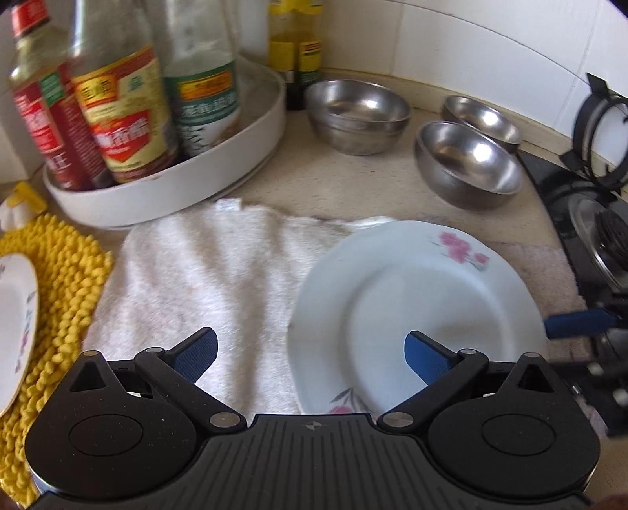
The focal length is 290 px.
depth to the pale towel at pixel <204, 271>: 7.8 inches
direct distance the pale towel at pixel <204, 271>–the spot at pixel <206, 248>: 0.9 inches
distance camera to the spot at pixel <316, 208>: 9.8 inches
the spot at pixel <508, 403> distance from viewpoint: 2.2 inches
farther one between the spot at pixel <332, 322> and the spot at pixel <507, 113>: The spot at pixel <507, 113>
